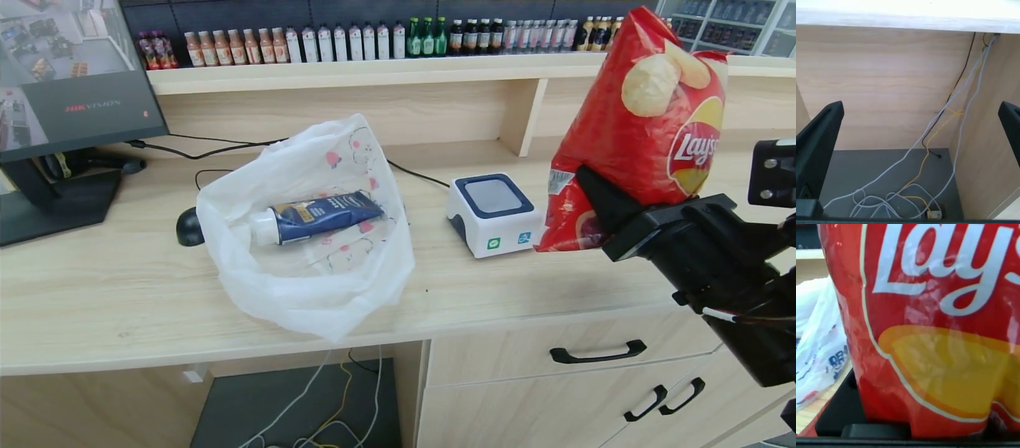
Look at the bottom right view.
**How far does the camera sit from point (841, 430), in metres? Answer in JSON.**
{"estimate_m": 0.067}

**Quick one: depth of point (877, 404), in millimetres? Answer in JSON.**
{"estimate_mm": 67}

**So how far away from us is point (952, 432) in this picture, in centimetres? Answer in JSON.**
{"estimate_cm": 6.0}

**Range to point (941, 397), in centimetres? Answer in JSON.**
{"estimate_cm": 5.7}

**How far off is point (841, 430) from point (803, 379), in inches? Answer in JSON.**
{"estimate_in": 9.1}

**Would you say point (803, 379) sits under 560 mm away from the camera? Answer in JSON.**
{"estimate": true}

